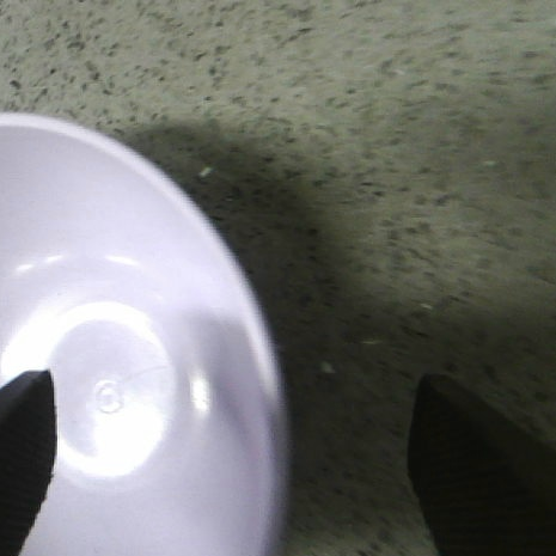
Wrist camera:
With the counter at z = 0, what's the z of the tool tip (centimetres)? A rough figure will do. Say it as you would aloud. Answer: Four centimetres.
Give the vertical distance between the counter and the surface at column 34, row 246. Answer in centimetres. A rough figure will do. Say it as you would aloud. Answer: Two centimetres.
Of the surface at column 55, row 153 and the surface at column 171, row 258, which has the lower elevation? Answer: The surface at column 171, row 258.
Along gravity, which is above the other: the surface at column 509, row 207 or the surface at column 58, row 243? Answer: The surface at column 58, row 243.
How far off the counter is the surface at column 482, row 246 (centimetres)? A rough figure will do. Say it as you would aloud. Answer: Zero centimetres.
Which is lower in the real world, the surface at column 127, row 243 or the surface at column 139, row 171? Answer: The surface at column 127, row 243.
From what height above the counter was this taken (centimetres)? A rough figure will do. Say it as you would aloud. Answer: Fifteen centimetres.
